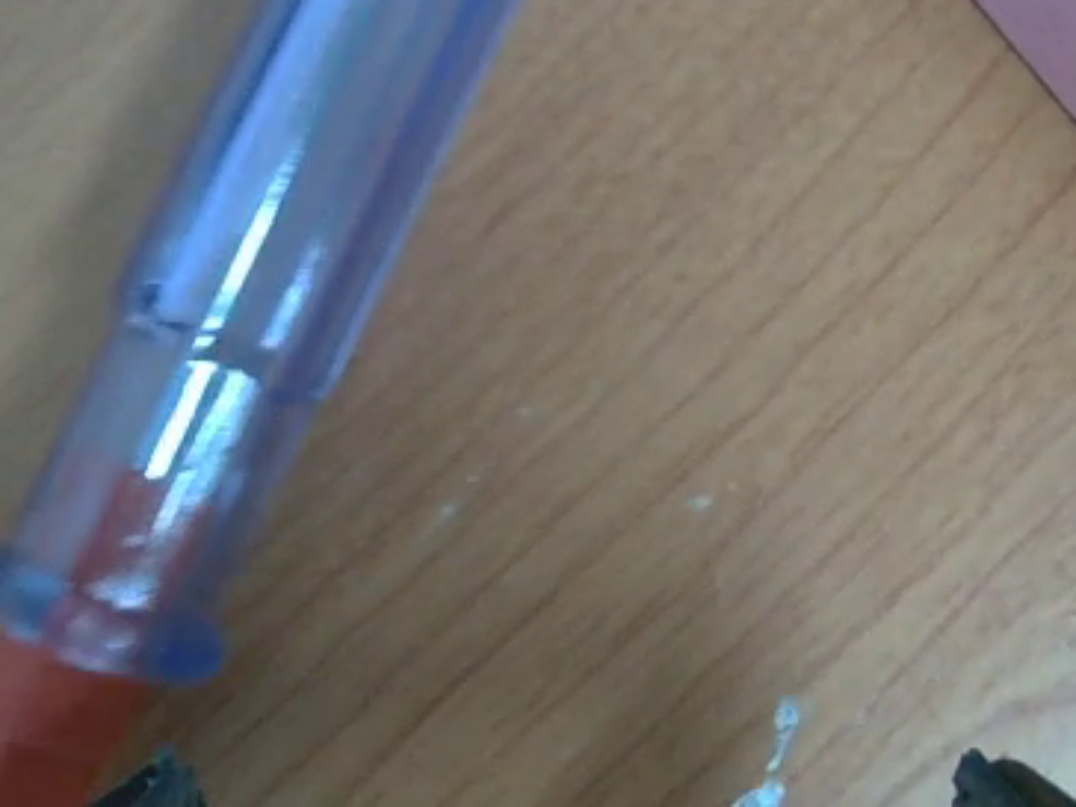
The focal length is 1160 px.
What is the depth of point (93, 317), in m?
0.12
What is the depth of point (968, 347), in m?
0.12
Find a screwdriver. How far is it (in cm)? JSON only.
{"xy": [261, 261], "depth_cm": 10.4}
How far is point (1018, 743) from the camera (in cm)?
12.0
